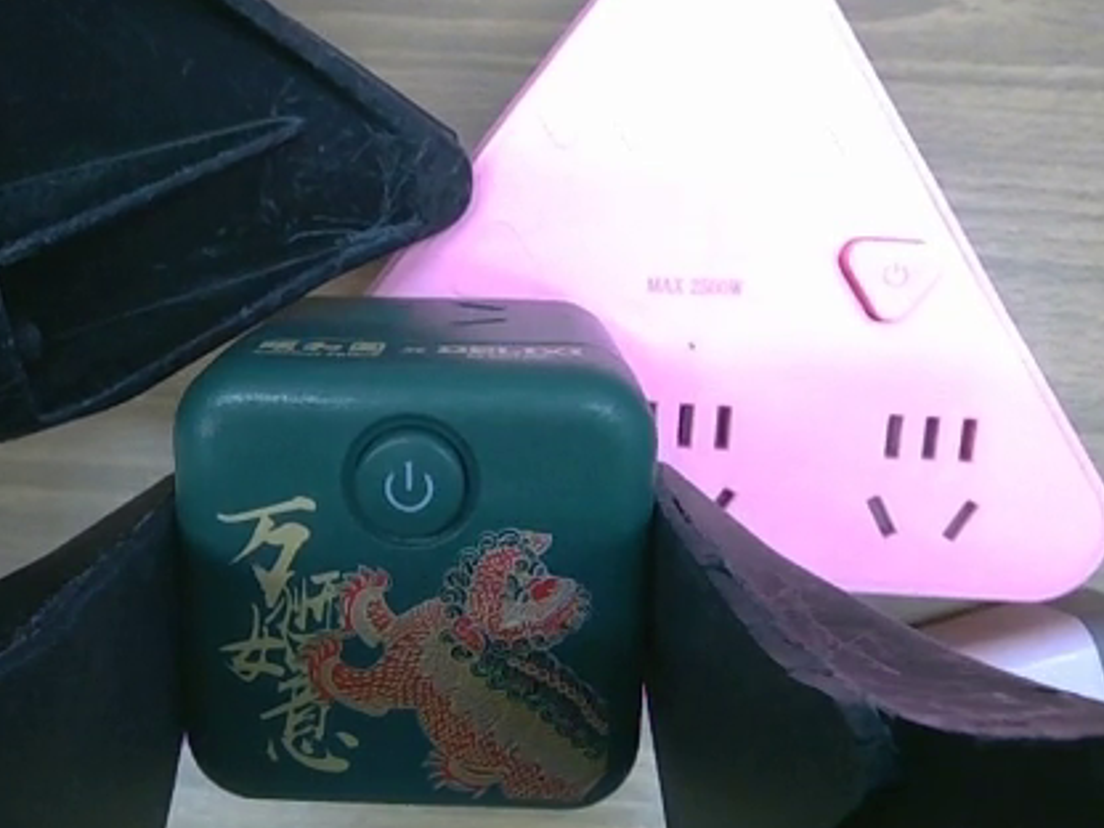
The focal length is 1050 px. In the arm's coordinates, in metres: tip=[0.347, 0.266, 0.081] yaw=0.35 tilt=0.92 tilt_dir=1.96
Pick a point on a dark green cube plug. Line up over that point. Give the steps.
Dark green cube plug: pixel (412, 553)
Where the gripper would land: (418, 495)
Offset right in the image ≈ 0.003 m
Offset up in the image ≈ -0.004 m
Image right, in the arm's axes = (cos(yaw), sin(yaw)) = (cos(0.35), sin(0.35)) = (0.939, 0.343)
Image up, in the arm's axes = (-sin(yaw), cos(yaw)) = (-0.343, 0.939)
Move = offset right × image right + offset up × image up = 0.003 × (0.939, 0.343) + (-0.004) × (-0.343, 0.939) = (0.004, -0.003) m
Goal = tip + move = (0.347, 0.266) + (0.004, -0.003) = (0.351, 0.263) m
Length of the move = √(0.004² + (-0.003)²) = 0.005 m
Lined up before the move (within 0.02 m)? 0.005 < 0.02, so yes
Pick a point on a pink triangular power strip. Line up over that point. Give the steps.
Pink triangular power strip: pixel (770, 224)
Where the gripper would land: (418, 495)
Offset right in the image ≈ 0.055 m
Offset up in the image ≈ 0.041 m
Image right, in the arm's axes = (cos(yaw), sin(yaw)) = (cos(0.35), sin(0.35)) = (0.939, 0.343)
Image up, in the arm's axes = (-sin(yaw), cos(yaw)) = (-0.343, 0.939)
Move = offset right × image right + offset up × image up = 0.055 × (0.939, 0.343) + 0.041 × (-0.343, 0.939) = (0.038, 0.057) m
Goal = tip + move = (0.347, 0.266) + (0.038, 0.057) = (0.385, 0.323) m
Length of the move = √(0.038² + 0.057²) = 0.069 m
Lined up before the move (within 0.02 m)? 0.069 ≥ 0.02, so no
